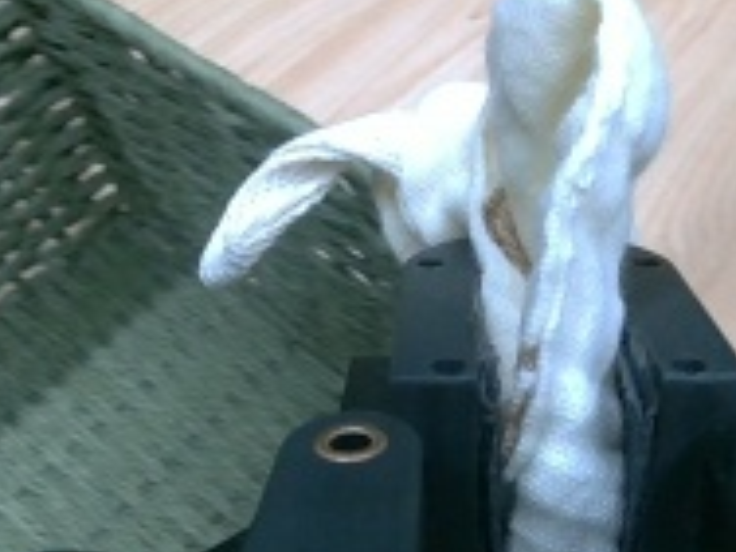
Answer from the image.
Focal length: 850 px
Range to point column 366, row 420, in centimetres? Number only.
7.9

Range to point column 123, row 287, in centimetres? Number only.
30.6

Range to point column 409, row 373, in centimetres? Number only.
8.3

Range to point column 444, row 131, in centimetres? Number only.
11.9

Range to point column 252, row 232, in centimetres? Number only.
13.9

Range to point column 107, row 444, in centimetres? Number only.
27.2

